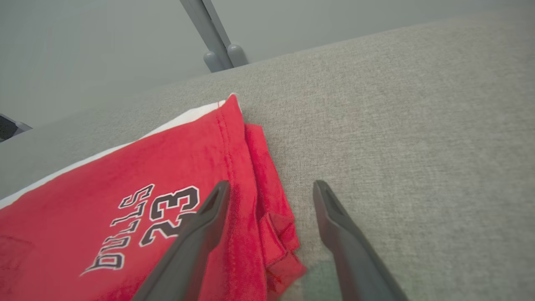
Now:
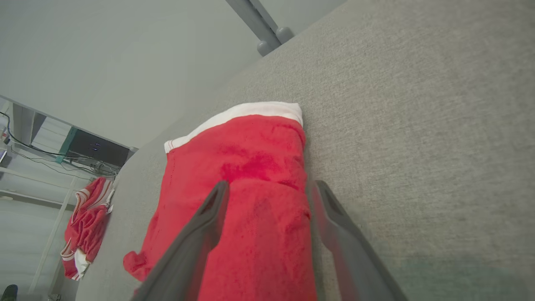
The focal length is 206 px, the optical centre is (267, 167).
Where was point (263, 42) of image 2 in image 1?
[211, 53]
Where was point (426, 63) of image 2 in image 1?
[361, 170]
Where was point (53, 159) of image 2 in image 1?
out of view
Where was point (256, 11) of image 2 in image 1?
[210, 19]
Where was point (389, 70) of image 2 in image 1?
[320, 161]
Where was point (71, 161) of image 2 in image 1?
out of view
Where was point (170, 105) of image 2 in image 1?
[82, 86]
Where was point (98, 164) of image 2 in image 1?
out of view
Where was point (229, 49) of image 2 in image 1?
[171, 47]
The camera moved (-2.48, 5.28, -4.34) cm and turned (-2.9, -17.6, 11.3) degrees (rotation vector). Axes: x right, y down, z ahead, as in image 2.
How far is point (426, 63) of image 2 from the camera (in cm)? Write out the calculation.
Match in image 1: (361, 170)
Lens distortion: small
Without the rotation = (361, 170) rotated by (2.9, 17.6, -11.3) degrees = (451, 129)
Parallax in y = 129 - 63 = 66 px
Pixels from centre = 129 - 167 = -38 px
Depth = (focal length · move down - pixels from centre · move ahead) / parallax = (206 · 5.28 - (-38) · (-4.34)) / 66 = (1087.68 - 164.92) / 66 = 922.76 / 66 = 14.0 cm
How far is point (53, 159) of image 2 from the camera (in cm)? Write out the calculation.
Match in image 1: out of view, so can't triangulate
Depth by eye ≈ 168.2 cm
